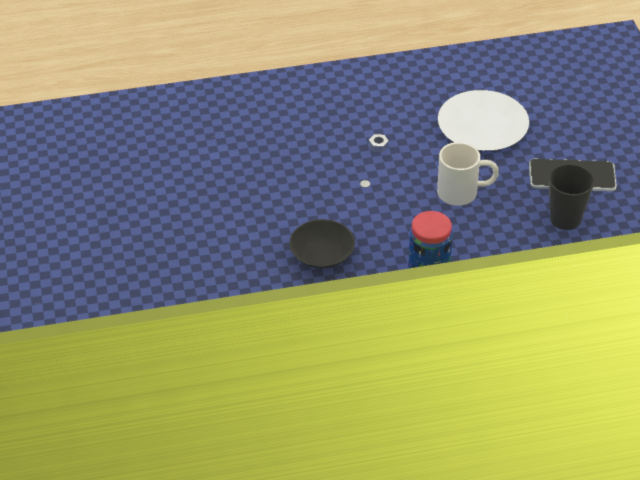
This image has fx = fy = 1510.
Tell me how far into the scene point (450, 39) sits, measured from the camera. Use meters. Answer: around 4.59m
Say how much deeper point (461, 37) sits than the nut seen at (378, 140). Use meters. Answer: around 1.68m
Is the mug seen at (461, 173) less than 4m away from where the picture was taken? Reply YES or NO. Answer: YES
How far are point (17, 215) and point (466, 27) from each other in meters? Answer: around 2.18m
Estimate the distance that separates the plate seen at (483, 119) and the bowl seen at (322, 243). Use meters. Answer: around 0.46m
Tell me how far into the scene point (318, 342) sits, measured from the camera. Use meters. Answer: around 1.98m
